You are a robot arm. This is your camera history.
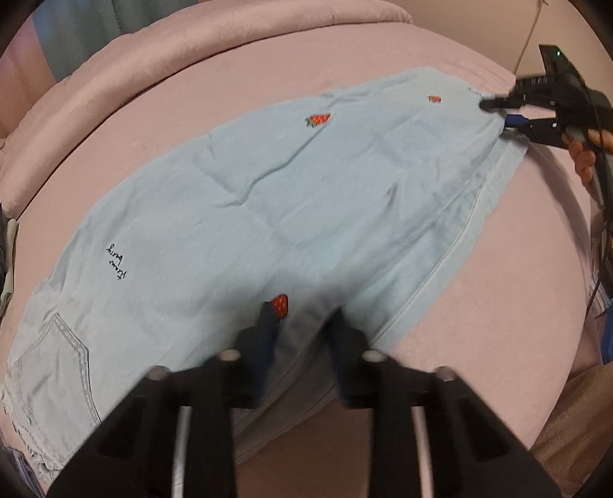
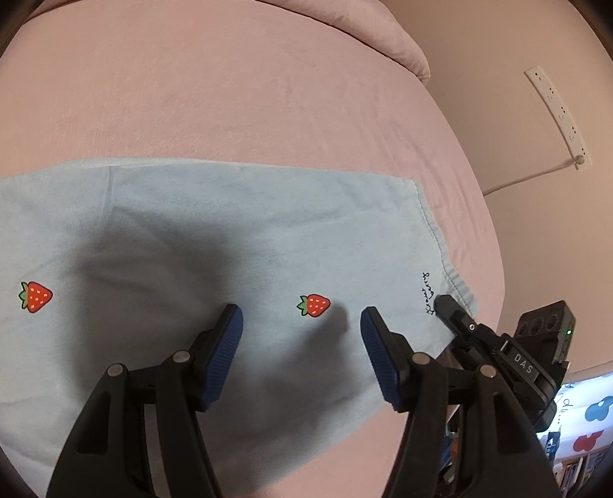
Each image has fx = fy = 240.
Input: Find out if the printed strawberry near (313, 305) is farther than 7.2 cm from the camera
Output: yes
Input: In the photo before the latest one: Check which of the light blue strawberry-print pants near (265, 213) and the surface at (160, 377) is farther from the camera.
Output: My answer is the light blue strawberry-print pants near (265, 213).
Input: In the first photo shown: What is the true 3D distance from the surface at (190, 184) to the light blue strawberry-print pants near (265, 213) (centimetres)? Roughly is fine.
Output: Just about 7 cm.
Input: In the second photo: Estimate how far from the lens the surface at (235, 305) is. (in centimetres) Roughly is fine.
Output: 10 cm.
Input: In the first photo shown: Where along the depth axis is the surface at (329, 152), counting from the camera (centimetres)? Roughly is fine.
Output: Somewhere near 17 cm.
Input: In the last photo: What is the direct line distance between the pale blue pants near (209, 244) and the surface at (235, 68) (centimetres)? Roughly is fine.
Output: approx 15 cm
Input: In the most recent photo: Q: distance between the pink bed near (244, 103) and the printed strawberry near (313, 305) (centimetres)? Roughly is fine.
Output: Approximately 15 cm.
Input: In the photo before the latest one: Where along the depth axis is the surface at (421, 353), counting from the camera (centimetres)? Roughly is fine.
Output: 11 cm or so.
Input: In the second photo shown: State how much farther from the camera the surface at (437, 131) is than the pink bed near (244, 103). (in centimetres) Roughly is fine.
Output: Close to 21 cm.
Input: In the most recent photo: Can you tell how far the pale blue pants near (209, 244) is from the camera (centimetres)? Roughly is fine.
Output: 11 cm from the camera.
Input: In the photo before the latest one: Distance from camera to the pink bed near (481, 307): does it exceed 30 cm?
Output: no
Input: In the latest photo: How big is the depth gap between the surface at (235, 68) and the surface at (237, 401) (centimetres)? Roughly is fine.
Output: My estimate is 6 cm.
